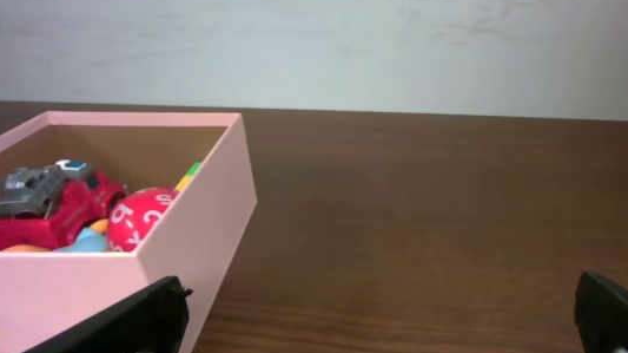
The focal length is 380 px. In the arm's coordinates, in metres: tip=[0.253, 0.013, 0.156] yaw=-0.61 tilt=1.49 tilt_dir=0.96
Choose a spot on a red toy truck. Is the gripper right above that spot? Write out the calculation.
Red toy truck: at (58, 197)
Going straight down, the gripper lands: below the image
Gap right in the image ≈ -0.248 m
Gap up in the image ≈ 0.180 m
Image right, in the arm's axes = (cos(yaw), sin(yaw)) = (cos(-0.61), sin(-0.61)) = (0.820, -0.573)
Image up, in the arm's axes = (-sin(yaw), cos(yaw)) = (0.573, 0.820)
Move = gap right × image right + gap up × image up = -0.248 × (0.820, -0.573) + 0.180 × (0.573, 0.820) = (-0.100, 0.290) m
New position = tip + move = (0.253, 0.013) + (-0.100, 0.290) = (0.153, 0.303) m
Length of the move = √((-0.100)² + 0.290²) = 0.307 m
Lined up (within 0.02 m)? 0.307 ≥ 0.02, so no
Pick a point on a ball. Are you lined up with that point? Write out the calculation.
Ball: at (139, 210)
Going straight down, the gripper lands: below the image
Gap right in the image ≈ -0.154 m
Gap up in the image ≈ 0.137 m
Image right, in the arm's axes = (cos(yaw), sin(yaw)) = (cos(-0.61), sin(-0.61)) = (0.820, -0.573)
Image up, in the arm's axes = (-sin(yaw), cos(yaw)) = (0.573, 0.820)
Move = gap right × image right + gap up × image up = -0.154 × (0.820, -0.573) + 0.137 × (0.573, 0.820) = (-0.048, 0.201) m
New position = tip + move = (0.253, 0.013) + (-0.048, 0.201) = (0.205, 0.214) m
Length of the move = √((-0.048)² + 0.201²) = 0.207 m
Lined up (within 0.02 m)? 0.207 ≥ 0.02, so no
